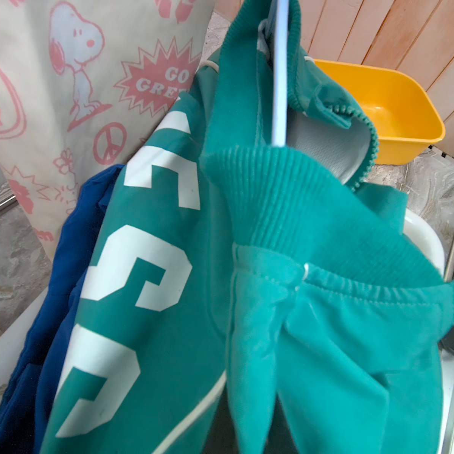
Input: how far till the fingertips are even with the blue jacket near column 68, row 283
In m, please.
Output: 0.067
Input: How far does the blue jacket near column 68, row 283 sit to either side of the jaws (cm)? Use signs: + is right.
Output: -11.4
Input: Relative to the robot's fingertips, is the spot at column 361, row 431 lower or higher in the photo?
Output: lower
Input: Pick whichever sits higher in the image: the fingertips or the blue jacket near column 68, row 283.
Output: the blue jacket near column 68, row 283
